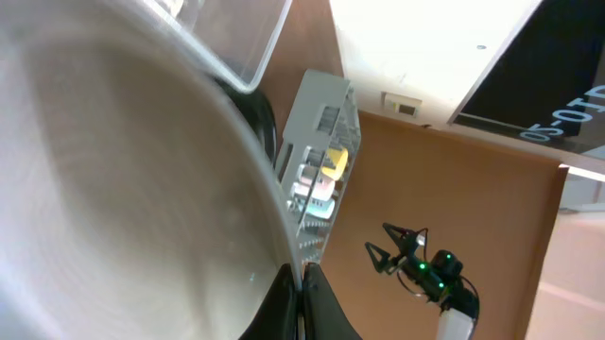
Looking at this photo, what's the depth of the pale grey plate @ (104, 188) in centimeters? Number only.
Answer:
12.9
Looking at this photo, what's the depth of the spot at (524, 194) in centimeters? Number only.
Answer:
104.1
Looking at this photo, what's the depth of the spot at (449, 323) in centimeters? Number only.
Answer:
67.6
